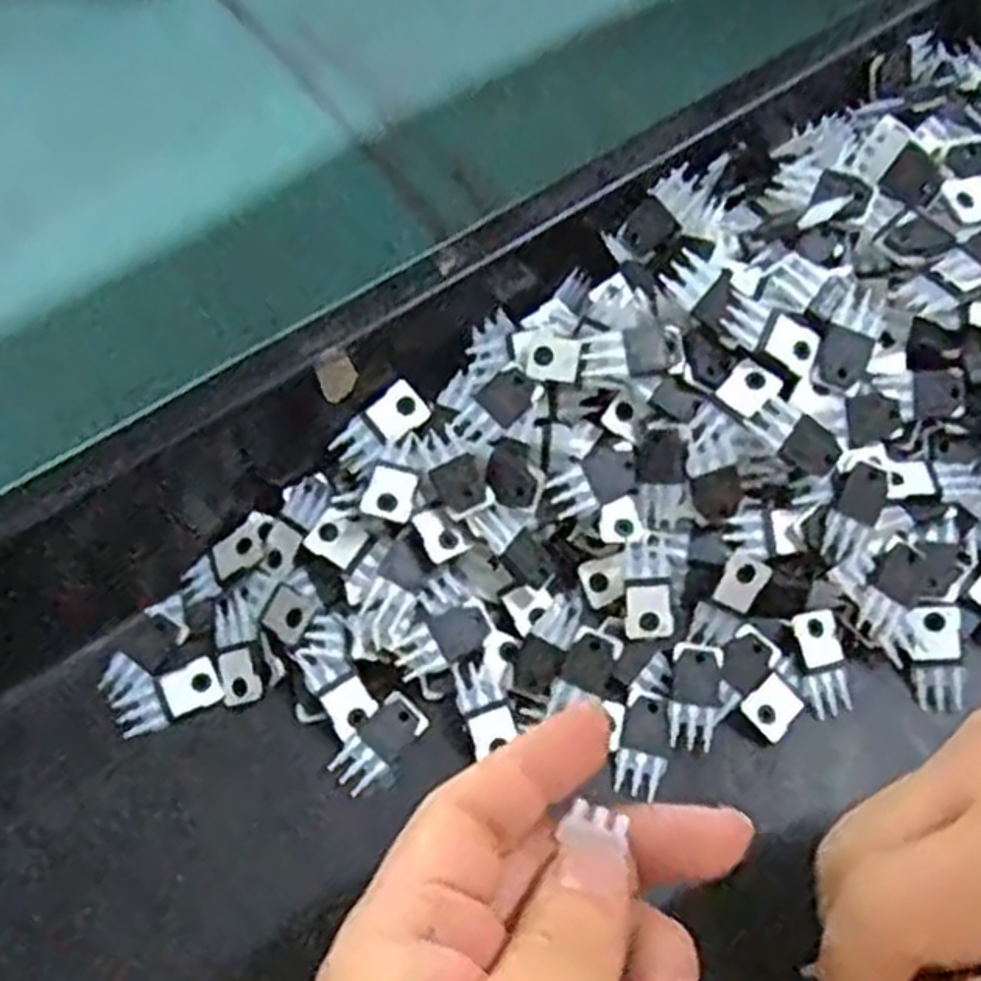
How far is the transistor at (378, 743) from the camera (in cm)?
32.7
